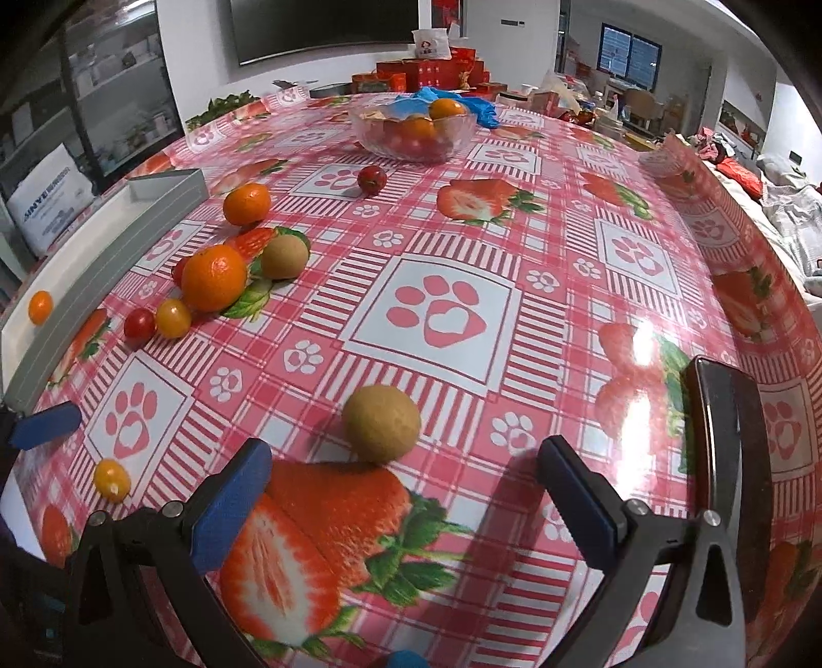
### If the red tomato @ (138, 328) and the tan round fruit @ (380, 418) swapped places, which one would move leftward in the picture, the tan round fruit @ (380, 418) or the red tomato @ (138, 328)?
the tan round fruit

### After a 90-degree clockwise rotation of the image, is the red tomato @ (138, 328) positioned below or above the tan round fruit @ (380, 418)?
above

